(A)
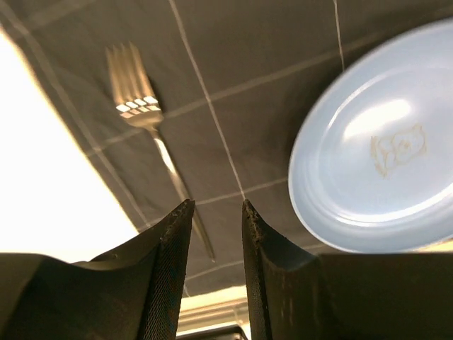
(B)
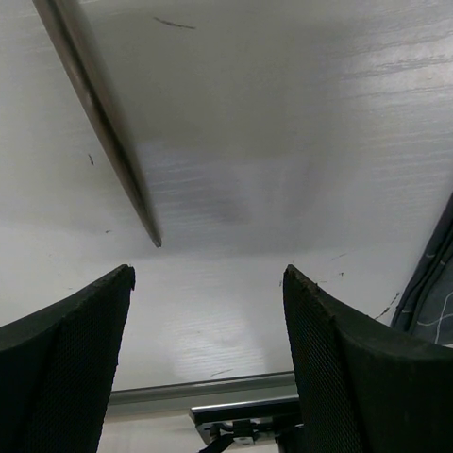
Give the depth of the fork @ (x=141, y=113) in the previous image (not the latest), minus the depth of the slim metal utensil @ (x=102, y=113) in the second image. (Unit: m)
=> 0.087 metres.
